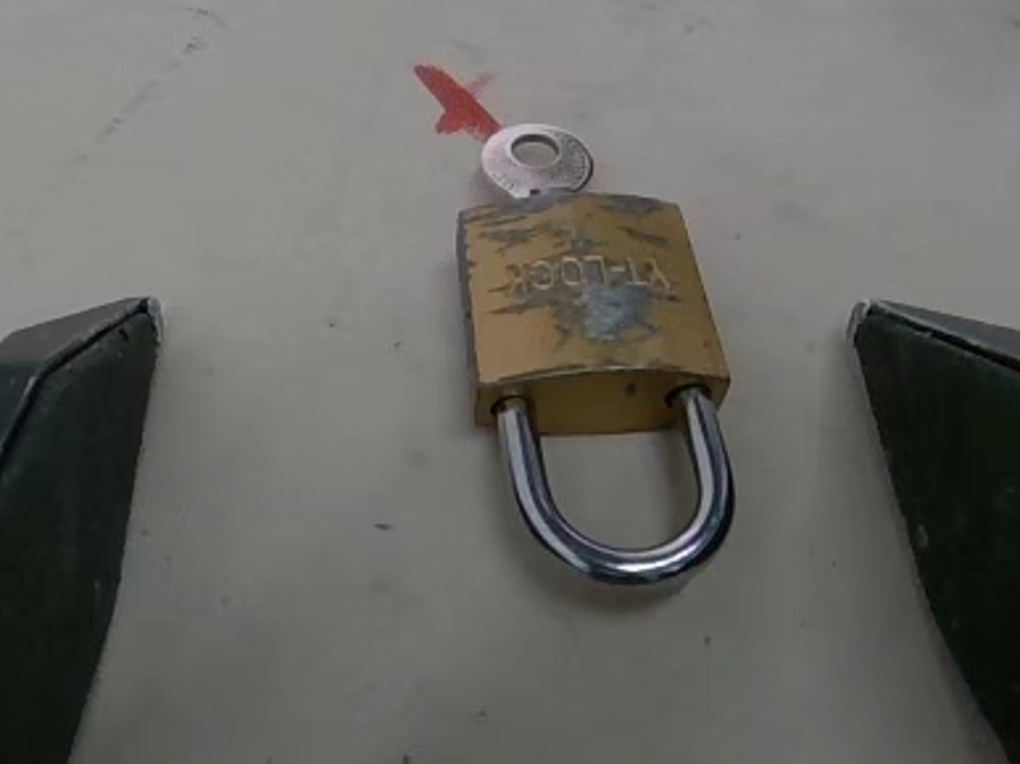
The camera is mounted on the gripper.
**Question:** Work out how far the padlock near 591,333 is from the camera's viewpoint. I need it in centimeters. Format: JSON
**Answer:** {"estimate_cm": 9.3}

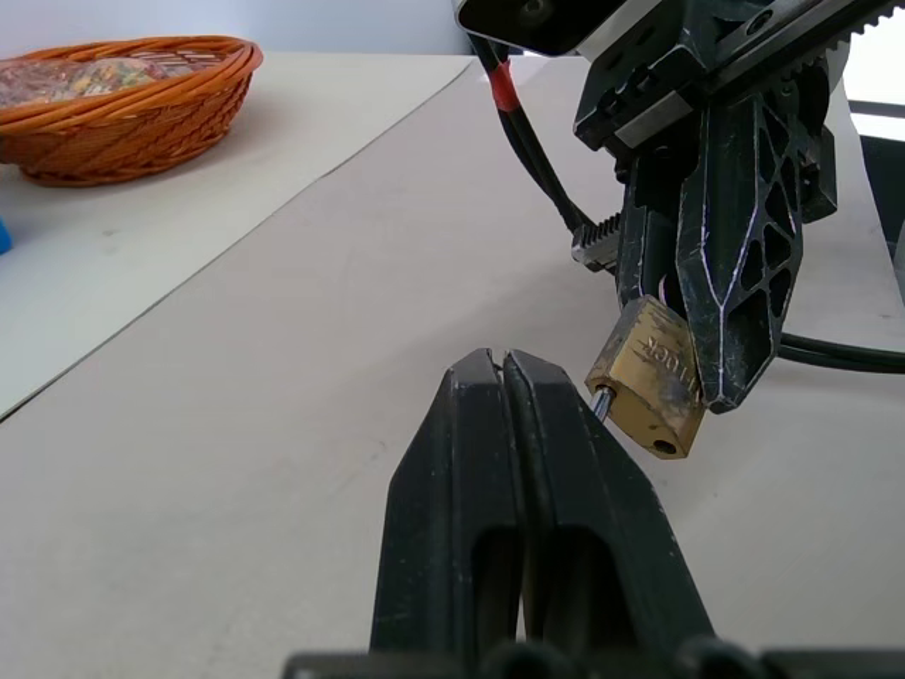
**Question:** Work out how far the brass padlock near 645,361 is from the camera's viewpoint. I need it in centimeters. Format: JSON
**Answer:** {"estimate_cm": 9.9}

